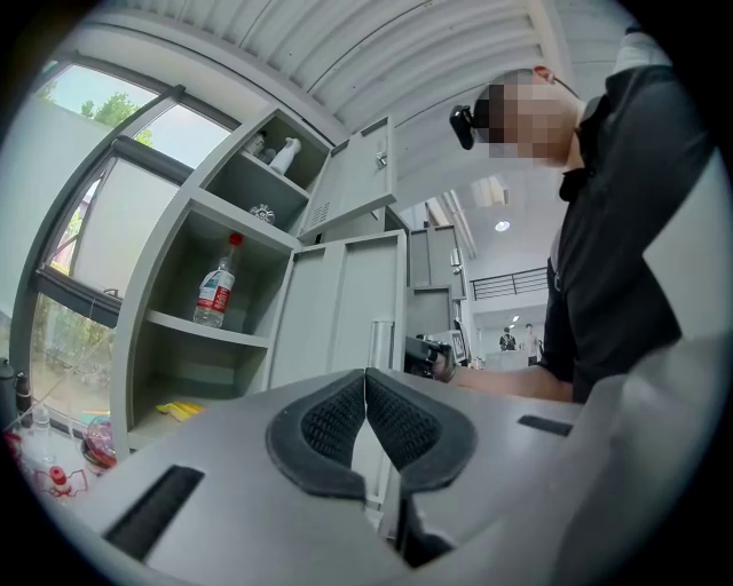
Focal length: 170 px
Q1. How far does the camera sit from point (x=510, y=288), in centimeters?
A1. Point (x=510, y=288) sits about 506.2 centimeters away.

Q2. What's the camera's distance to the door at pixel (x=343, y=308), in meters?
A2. It's 0.291 meters away.

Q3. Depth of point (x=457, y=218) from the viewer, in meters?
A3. 4.573 meters.

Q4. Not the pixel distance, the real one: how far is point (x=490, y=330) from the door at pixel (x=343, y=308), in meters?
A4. About 6.777 meters.

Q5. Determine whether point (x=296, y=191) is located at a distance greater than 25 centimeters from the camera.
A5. yes

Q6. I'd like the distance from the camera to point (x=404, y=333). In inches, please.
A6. Estimated at 9.2 inches.

